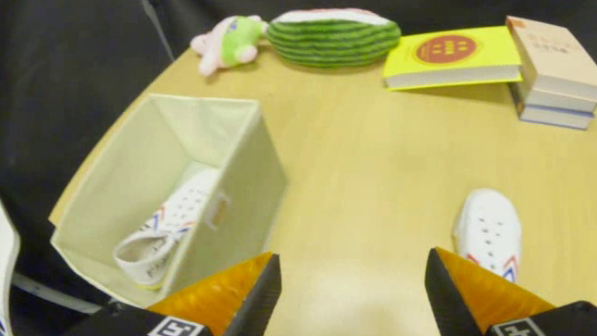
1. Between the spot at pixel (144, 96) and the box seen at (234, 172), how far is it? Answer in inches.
about 23.3 inches
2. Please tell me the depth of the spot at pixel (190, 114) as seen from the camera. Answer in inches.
about 15.6 inches
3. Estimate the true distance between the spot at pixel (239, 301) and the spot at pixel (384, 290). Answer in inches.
about 10.6 inches
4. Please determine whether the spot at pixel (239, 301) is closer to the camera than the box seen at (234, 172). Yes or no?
yes
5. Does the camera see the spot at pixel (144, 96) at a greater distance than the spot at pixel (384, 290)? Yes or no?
yes
